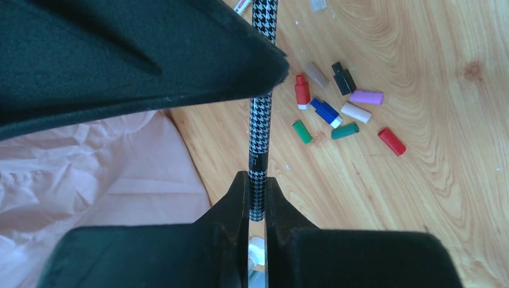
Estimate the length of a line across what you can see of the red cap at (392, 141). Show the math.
Physical size ~ 3.2 cm
Opposite edges: (381, 130), (403, 152)
Apparent size = sqrt((403 - 381)**2 + (152 - 130)**2) = 31 px
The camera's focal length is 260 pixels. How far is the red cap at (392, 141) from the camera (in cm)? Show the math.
Depth = focal length * physical size / apparent size = 260 * 3.2 / 31 = 26.8 cm
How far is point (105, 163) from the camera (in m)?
0.406
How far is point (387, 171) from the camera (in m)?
0.297
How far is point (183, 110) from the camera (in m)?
0.482
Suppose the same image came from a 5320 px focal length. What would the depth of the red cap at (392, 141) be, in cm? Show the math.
Depth = focal length * physical size / apparent size = 5320 * 3.2 / 31 = 549.2 cm
